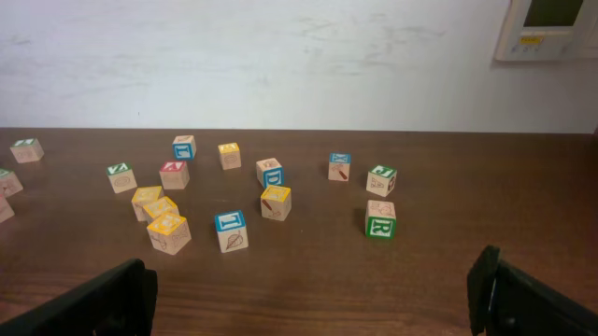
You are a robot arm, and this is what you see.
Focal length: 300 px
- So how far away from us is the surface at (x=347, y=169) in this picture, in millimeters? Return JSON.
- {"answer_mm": 446}
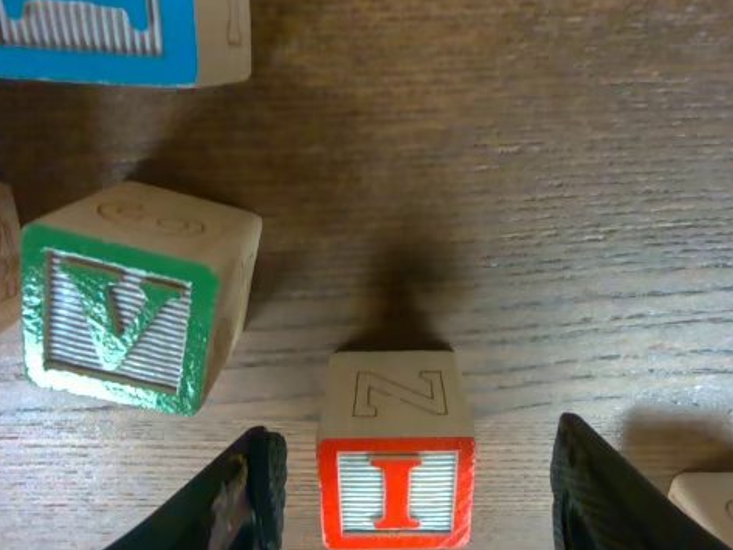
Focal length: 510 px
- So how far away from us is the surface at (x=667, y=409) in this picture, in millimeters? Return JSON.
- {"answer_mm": 124}
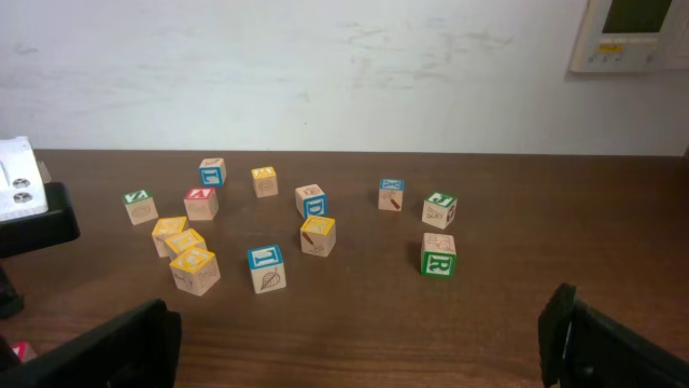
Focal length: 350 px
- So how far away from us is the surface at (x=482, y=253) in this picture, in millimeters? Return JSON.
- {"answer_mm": 380}
